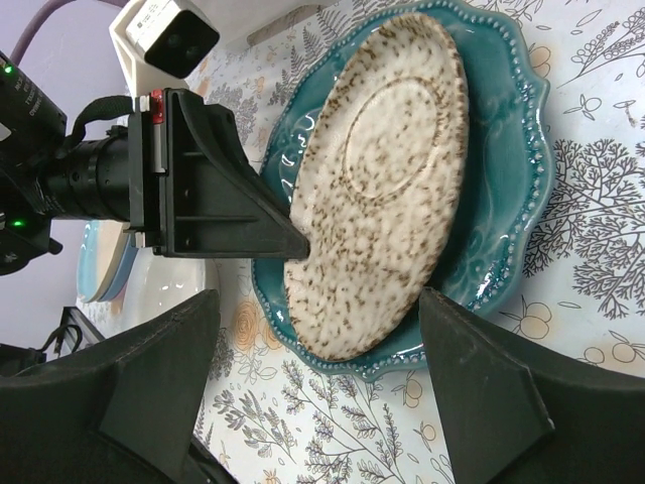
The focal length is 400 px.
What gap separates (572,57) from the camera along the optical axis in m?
0.17

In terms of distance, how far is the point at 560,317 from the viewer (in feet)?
0.50

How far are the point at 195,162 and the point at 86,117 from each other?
8.1 centimetres

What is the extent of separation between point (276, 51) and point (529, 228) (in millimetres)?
296

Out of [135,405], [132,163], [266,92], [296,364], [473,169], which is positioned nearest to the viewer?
[135,405]

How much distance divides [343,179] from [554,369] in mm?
164

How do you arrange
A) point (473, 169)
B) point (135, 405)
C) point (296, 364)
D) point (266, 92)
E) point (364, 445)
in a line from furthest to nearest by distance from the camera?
point (266, 92) > point (296, 364) > point (364, 445) > point (473, 169) > point (135, 405)

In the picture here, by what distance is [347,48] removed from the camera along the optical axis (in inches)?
9.49

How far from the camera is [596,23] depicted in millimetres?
162

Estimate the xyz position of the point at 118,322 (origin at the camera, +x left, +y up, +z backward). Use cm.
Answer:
(28.7, -10.6, -55.1)

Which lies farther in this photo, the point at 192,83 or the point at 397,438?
the point at 192,83

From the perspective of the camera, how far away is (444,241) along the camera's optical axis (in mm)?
160

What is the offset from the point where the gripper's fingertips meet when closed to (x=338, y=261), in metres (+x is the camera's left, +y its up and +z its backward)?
(-0.010, 0.011, -0.065)

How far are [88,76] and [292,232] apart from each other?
0.78m

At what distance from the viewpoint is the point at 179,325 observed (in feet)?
0.35

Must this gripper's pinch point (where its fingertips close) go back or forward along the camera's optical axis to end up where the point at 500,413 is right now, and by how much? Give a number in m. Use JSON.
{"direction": "back", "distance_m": 0.068}

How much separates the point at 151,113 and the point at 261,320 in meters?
0.16

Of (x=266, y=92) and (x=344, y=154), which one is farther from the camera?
(x=266, y=92)

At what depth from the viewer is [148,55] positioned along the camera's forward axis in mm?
237

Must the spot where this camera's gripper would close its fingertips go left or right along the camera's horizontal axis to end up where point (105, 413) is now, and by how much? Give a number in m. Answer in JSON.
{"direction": "left", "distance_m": 0.038}

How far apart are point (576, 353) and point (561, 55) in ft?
0.41

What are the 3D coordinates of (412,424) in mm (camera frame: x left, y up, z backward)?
(-44, -86, -192)

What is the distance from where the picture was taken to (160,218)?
236 millimetres

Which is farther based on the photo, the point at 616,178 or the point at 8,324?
the point at 8,324

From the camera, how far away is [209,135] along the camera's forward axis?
0.790ft

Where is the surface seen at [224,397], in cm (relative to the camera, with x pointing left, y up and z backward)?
(8.0, -12.2, -31.9)

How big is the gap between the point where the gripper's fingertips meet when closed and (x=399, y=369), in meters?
0.06
